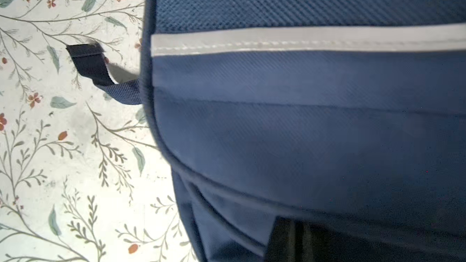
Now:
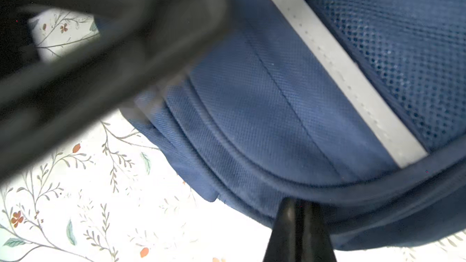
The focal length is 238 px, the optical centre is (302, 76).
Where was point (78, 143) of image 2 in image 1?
[64, 131]
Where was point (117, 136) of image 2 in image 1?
[109, 129]
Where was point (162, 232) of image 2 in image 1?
[153, 230]
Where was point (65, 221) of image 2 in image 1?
[47, 210]
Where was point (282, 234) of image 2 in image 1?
on the gripper
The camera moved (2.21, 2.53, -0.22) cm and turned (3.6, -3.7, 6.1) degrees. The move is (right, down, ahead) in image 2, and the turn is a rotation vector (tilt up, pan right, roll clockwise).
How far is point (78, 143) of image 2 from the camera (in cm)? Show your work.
In image 1: (64, 131)
Lens distortion: small
Without the rotation = (64, 131) rotated by (-3.6, 3.7, -6.1) degrees = (96, 167)
Parallax in y = 167 - 143 = 24 px
Pixels from centre = 167 - 76 = 91 px
Depth = (focal length * move down - pixels from centre * move ahead) / parallax = (238 * 2.53 - 91 * (-0.22)) / 24 = (602.14 - (-20.02)) / 24 = 622.16 / 24 = 25.9 cm
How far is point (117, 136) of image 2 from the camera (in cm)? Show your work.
In image 1: (109, 129)
Lens distortion: small
Without the rotation = (109, 129) rotated by (-3.6, 3.7, -6.1) degrees = (137, 161)
Parallax in y = 161 - 136 = 25 px
Pixels from centre = 161 - 76 = 85 px
Depth = (focal length * move down - pixels from centre * move ahead) / parallax = (238 * 2.53 - 85 * (-0.22)) / 25 = (602.14 - (-18.7)) / 25 = 620.84 / 25 = 24.8 cm
